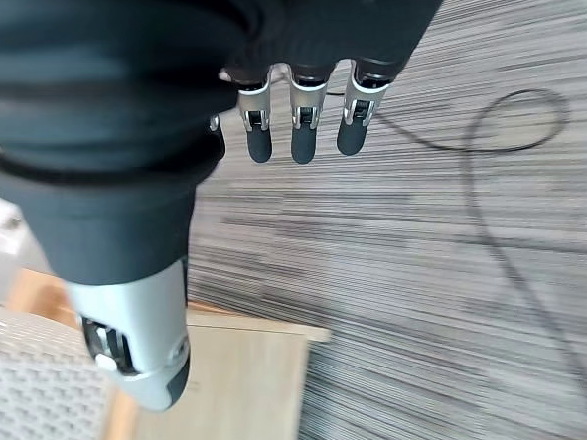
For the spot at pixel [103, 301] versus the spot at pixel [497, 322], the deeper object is the spot at pixel [497, 322].
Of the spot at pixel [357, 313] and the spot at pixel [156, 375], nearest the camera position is the spot at pixel [156, 375].
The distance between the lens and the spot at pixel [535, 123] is 52.4 centimeters.
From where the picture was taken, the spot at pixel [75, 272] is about 5.5 centimeters away.
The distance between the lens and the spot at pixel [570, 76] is 52.0 centimeters.
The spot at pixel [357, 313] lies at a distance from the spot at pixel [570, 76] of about 50.9 centimeters.
